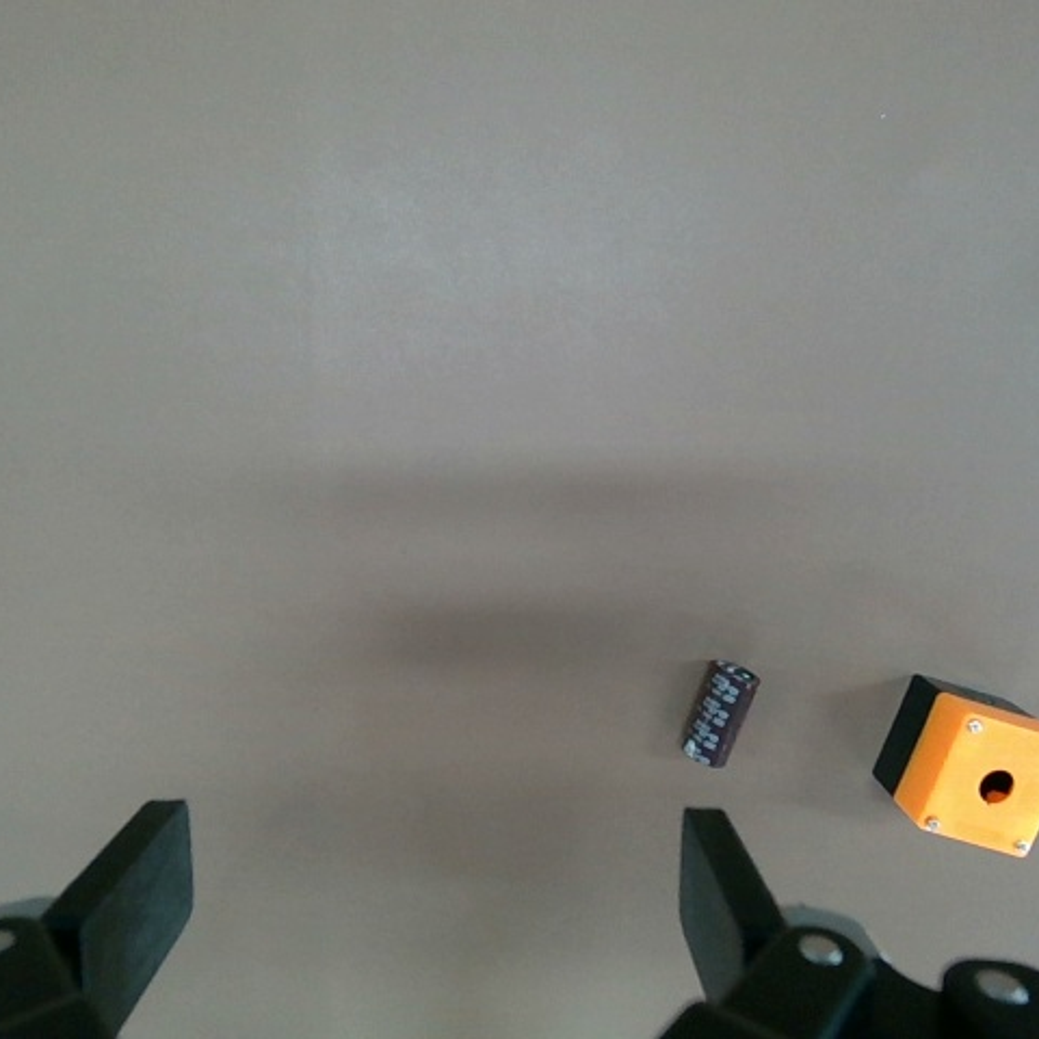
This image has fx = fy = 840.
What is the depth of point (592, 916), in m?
0.571
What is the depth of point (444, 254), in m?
0.485
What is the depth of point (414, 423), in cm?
50.4
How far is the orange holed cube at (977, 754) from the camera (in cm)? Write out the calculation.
Real size ~ 8.2 cm
Edge pixels: (946, 836), (995, 707)
Size in pixels = sqrt((995 - 946)**2 + (836 - 707)**2) = 138 px
Depth = focal length * real size / size in pixels = 840 * 8.2 / 138 = 49.9 cm
